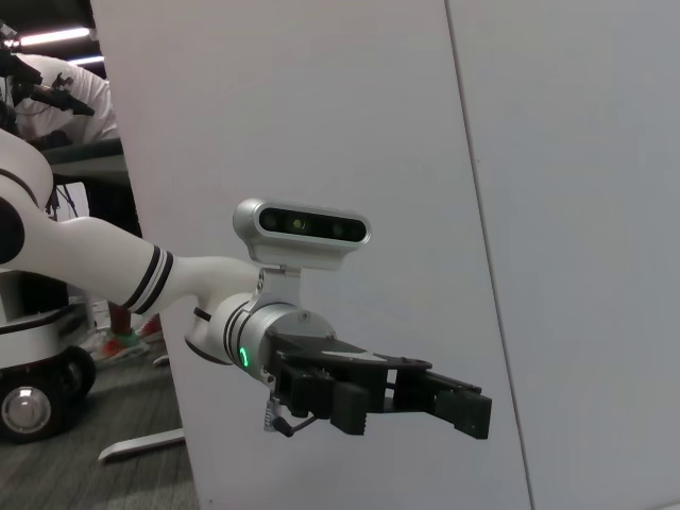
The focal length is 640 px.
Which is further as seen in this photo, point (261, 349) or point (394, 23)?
point (394, 23)

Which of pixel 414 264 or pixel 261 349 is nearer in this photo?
pixel 261 349

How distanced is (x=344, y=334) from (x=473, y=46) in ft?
1.327

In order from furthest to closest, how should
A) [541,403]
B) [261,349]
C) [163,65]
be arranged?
[541,403], [163,65], [261,349]

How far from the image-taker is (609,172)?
88.0 centimetres

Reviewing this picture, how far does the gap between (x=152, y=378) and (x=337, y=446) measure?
224.2 cm

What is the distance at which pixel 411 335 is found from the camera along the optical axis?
2.776ft

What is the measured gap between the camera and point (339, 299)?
826 mm

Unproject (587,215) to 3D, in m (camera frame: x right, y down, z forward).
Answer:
(0.325, -0.056, 0.879)

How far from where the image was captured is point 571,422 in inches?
35.38

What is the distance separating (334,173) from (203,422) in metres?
0.353

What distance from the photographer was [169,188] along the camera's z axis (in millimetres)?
782

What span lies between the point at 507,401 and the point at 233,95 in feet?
1.765

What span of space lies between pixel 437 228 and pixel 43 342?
6.414ft

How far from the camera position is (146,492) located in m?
1.855

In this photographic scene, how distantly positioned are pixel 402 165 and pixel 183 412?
41.7 cm

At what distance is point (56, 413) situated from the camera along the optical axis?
2.398 meters

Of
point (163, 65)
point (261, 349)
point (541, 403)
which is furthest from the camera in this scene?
point (541, 403)

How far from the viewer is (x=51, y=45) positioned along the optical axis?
3708 millimetres

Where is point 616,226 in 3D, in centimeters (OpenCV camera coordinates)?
(36.9, -4.1, 88.9)

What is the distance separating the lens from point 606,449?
91.4cm

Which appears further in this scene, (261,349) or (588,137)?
(588,137)

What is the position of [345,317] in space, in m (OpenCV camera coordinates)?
(-0.002, 0.078, 0.829)
